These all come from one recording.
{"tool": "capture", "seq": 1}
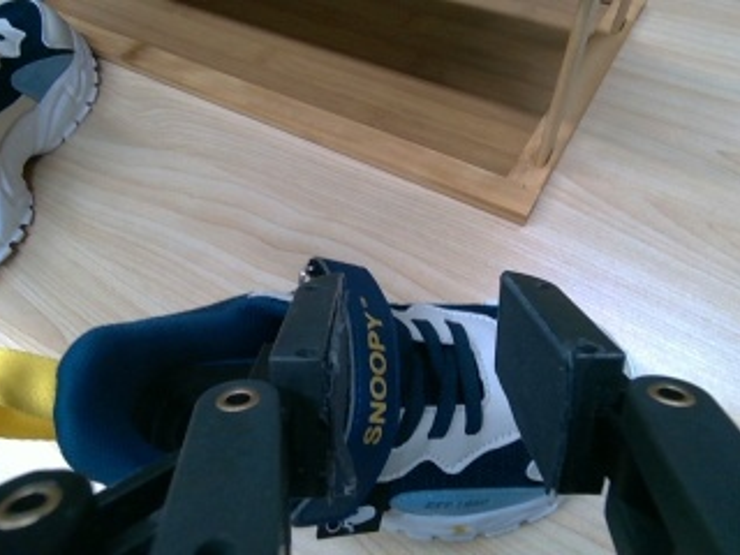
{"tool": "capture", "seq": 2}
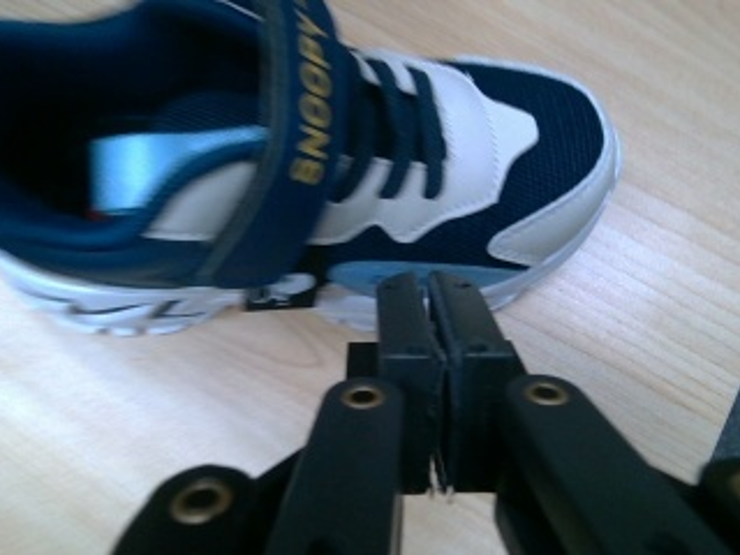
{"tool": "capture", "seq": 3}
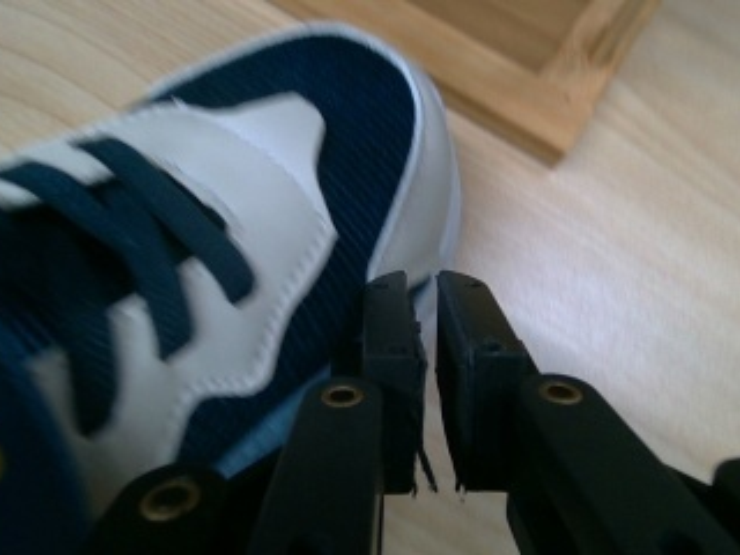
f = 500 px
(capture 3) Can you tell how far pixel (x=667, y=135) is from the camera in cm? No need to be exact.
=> 17 centimeters
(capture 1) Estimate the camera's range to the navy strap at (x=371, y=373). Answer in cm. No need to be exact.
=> 15 centimeters
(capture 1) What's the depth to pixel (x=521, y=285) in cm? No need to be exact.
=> 10 centimeters
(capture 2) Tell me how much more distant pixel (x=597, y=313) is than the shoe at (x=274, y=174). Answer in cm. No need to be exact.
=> 8 centimeters
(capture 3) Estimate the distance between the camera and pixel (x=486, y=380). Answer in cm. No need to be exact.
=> 7 centimeters
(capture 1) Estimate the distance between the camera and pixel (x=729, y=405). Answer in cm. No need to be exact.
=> 22 centimeters
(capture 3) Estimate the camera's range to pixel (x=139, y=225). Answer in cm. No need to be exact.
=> 8 centimeters
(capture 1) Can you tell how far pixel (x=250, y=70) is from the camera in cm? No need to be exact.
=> 36 centimeters
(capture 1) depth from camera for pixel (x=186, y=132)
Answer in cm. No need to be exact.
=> 34 centimeters
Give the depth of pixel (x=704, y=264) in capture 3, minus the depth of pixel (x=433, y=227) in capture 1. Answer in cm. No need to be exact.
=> -13 centimeters
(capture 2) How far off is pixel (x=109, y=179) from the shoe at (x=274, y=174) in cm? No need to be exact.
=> 6 centimeters
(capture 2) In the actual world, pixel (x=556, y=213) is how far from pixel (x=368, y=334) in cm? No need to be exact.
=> 8 centimeters
